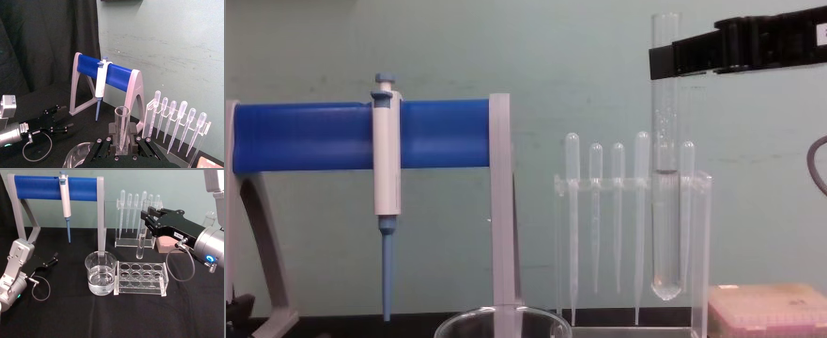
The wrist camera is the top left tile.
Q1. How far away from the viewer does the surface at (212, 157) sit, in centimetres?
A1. 45.4cm

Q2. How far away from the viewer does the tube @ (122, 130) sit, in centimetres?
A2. 14.5cm

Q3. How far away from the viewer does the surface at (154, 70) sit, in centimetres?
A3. 79.7cm

